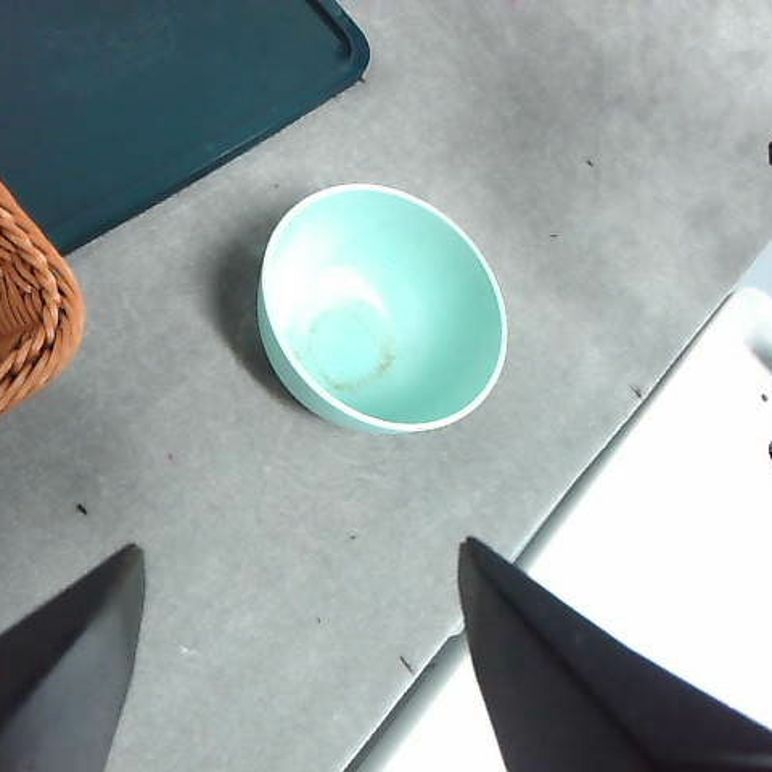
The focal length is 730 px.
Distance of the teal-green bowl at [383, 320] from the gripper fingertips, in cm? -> 27.8 cm.
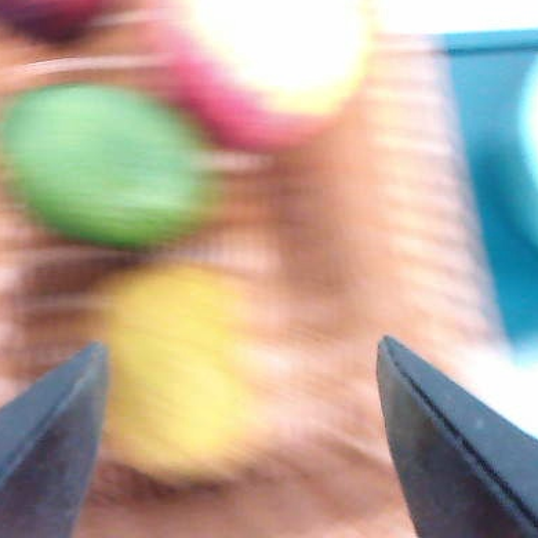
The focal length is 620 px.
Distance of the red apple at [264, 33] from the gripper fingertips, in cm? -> 14.2 cm.
